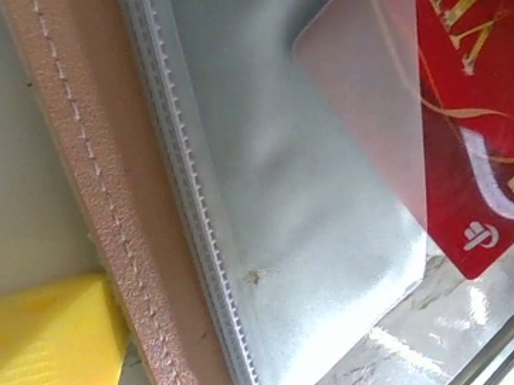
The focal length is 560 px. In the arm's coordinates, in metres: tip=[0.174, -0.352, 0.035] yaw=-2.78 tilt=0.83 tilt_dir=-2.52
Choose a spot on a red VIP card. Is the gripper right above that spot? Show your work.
Red VIP card: at (438, 58)
Where the gripper would land: (285, 274)
Gap right in the image ≈ 0.038 m
Gap up in the image ≈ 0.037 m
Image right, in the arm's axes = (cos(yaw), sin(yaw)) = (cos(-2.78), sin(-2.78)) = (-0.935, -0.354)
Image up, in the arm's axes = (-sin(yaw), cos(yaw)) = (0.354, -0.935)
Move = gap right × image right + gap up × image up = 0.038 × (-0.935, -0.354) + 0.037 × (0.354, -0.935) = (-0.022, -0.048) m
Target = tip + move = (0.174, -0.352) + (-0.022, -0.048) = (0.152, -0.400) m
Length of the move = √((-0.022)² + (-0.048)²) = 0.053 m
Lined up (within 0.02 m)? 0.053 ≥ 0.02, so no
